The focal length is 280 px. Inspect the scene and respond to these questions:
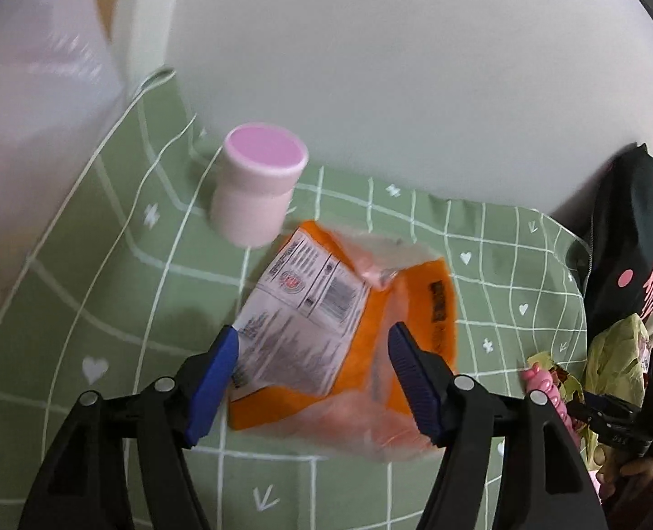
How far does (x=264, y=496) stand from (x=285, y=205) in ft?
0.542

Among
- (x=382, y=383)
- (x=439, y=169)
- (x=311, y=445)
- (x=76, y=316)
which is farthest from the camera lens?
(x=439, y=169)

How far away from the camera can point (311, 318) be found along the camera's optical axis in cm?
15.7

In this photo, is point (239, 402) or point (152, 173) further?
point (152, 173)

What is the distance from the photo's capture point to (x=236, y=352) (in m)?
0.108

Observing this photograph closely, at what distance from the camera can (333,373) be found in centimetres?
14.4

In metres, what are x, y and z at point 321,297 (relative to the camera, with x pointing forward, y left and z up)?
(0.167, 0.003, -0.020)

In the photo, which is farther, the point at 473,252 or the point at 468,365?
the point at 473,252

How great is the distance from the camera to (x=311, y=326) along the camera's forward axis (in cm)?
15.4

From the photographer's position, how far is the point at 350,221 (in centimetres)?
23.2

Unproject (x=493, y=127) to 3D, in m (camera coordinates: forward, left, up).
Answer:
(0.200, -0.156, 0.127)

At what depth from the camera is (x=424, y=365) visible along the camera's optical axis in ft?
0.287

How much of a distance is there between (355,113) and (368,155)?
0.141ft

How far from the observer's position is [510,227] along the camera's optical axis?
267 millimetres

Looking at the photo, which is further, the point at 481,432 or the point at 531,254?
the point at 531,254

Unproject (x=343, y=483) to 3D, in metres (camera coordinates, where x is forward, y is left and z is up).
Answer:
(0.119, -0.011, -0.122)

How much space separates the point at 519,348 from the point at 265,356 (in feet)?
0.898

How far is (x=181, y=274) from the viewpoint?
14.3 cm

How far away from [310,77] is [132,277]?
178mm

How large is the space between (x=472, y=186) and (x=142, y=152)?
29.4 centimetres

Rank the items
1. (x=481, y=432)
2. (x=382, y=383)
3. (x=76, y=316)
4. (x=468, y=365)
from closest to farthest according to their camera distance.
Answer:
1. (x=481, y=432)
2. (x=76, y=316)
3. (x=382, y=383)
4. (x=468, y=365)

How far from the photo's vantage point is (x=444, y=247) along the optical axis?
267 mm

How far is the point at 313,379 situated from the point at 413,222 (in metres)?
0.186
